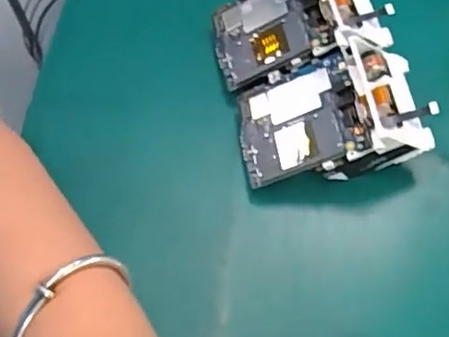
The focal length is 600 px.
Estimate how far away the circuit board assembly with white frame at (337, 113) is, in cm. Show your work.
Edges: (242, 162), (436, 102)
True size ≈ 12.9 cm
Apparent size = √((436 - 242)² + (162 - 102)²) = 203 px
Depth = focal length · true size / apparent size = 600 · 12.9 / 203 = 38.1 cm
